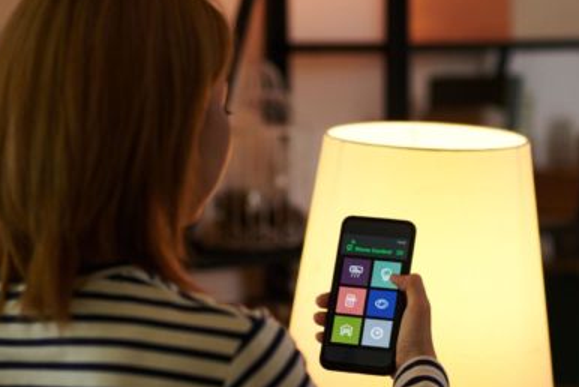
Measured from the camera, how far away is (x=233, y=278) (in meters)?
3.19

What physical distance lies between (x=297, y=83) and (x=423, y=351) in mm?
1789

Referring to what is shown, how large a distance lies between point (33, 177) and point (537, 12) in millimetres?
2178

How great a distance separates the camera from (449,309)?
172 cm

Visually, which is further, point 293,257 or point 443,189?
point 293,257

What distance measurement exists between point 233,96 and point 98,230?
5.79ft

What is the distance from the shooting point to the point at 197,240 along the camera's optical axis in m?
2.85

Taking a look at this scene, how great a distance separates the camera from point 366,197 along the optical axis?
1.73m

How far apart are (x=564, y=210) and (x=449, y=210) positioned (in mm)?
1695

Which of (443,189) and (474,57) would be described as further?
(474,57)

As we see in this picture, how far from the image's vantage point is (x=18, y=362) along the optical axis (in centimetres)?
126

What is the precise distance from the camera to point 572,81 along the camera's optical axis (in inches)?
146

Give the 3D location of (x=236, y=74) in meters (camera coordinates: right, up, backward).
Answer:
(-0.10, 0.22, -2.90)

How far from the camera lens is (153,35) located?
125cm

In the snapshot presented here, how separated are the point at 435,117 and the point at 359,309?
5.69ft

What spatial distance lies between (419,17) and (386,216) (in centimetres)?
164

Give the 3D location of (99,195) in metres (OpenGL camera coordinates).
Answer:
(-0.15, 0.00, -1.24)

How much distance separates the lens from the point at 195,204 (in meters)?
1.32

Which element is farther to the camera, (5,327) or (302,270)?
(302,270)

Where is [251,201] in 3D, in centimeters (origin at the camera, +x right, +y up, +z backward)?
(-7, -1, -289)

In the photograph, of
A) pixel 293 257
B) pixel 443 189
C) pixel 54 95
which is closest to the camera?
pixel 54 95

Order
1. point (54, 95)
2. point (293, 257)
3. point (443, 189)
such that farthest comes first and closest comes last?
point (293, 257), point (443, 189), point (54, 95)

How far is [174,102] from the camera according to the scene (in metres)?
1.26
